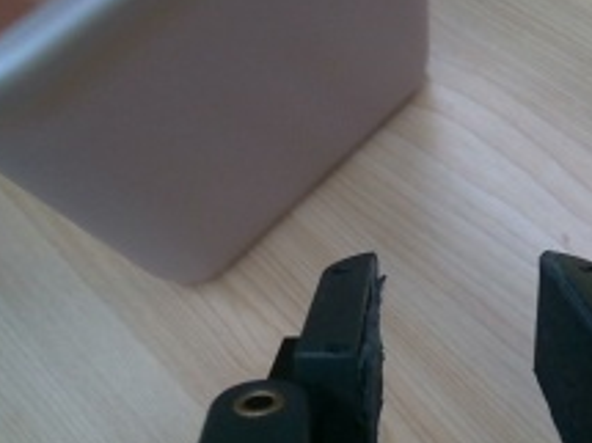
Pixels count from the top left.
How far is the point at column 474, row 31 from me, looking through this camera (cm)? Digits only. 26.8
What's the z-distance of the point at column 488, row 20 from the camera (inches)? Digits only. 10.6
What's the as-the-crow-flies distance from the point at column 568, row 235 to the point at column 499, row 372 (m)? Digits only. 0.061
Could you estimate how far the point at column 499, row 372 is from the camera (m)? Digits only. 0.205
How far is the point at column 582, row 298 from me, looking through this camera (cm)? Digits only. 7.8
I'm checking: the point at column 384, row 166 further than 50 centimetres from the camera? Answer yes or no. no
